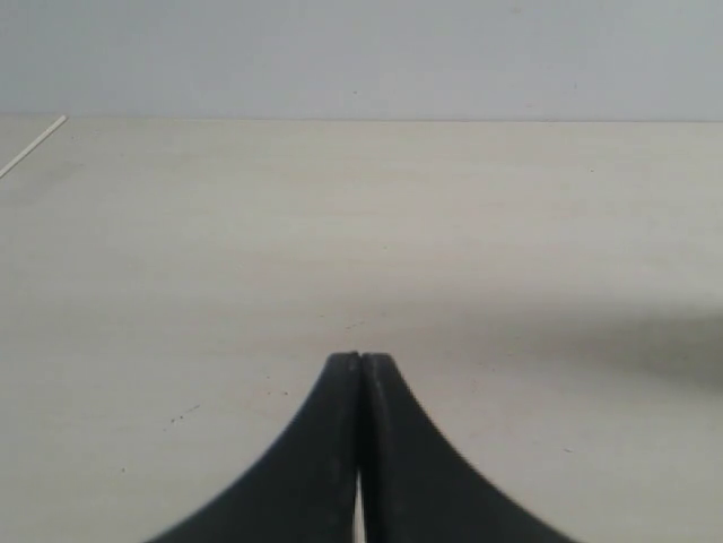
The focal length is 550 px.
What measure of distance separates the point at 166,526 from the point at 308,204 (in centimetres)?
30.0

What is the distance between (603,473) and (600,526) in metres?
0.030

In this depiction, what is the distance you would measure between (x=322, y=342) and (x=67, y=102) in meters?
0.500

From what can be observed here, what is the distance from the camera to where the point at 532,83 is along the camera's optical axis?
0.637 m

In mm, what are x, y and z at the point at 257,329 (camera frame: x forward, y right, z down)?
(380, -70, 57)

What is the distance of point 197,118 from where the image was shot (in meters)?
0.674

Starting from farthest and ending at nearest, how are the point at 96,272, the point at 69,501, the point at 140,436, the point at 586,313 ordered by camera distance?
the point at 96,272 > the point at 586,313 > the point at 140,436 > the point at 69,501

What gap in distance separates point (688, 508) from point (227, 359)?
0.266 m

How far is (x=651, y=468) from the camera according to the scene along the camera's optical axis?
0.295 meters

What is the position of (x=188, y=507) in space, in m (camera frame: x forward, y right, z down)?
(0.279, -0.085, 0.130)

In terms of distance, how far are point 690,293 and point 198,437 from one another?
351 mm

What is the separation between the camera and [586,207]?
0.504m

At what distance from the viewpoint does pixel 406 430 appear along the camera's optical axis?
85 millimetres

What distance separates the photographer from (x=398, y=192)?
20.77 inches

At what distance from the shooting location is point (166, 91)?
656mm

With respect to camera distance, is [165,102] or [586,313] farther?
[165,102]

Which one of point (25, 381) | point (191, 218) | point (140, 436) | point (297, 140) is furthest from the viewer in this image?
point (297, 140)

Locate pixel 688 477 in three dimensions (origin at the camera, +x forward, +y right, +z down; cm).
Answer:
(29.0, 17.0, 12.0)

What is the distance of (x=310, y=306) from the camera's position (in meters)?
0.399

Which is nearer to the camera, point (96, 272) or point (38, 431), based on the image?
point (38, 431)

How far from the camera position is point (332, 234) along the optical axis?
472 millimetres

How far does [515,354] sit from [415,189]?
0.716ft

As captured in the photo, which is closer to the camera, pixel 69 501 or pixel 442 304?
pixel 69 501
